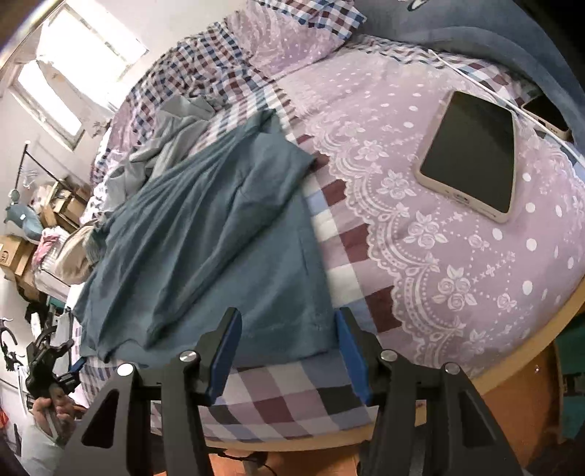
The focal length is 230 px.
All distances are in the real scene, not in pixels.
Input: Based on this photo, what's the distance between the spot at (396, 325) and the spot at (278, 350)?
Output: approximately 2.9 inches
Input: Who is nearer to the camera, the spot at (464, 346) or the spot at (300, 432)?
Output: the spot at (464, 346)
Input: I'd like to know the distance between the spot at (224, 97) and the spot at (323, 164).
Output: approximately 23.6 inches
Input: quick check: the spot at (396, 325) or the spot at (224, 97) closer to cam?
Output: the spot at (396, 325)
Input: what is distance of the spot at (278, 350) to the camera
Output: approximately 5.3 inches
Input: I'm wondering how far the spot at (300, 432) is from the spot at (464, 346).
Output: approximately 4.7 inches
